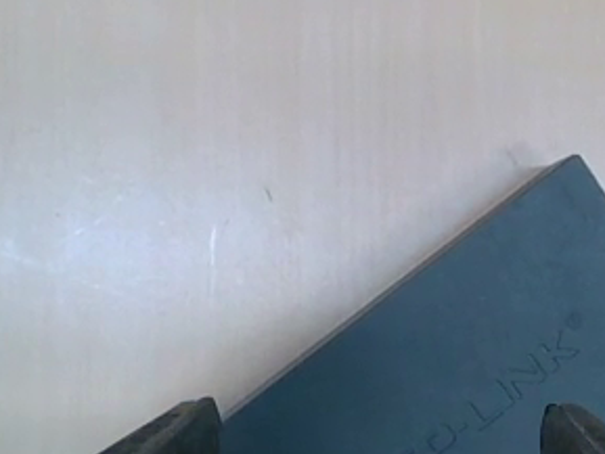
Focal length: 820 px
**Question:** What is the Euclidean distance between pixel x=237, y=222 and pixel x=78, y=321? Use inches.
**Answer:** Somewhere around 2.4 inches.

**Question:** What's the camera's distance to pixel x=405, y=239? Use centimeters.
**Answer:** Looks like 29.1 centimeters.

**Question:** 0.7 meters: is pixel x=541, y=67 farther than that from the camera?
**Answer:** no

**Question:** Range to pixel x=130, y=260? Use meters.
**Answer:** I'd estimate 0.283 meters.

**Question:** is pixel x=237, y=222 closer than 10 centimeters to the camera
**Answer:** no

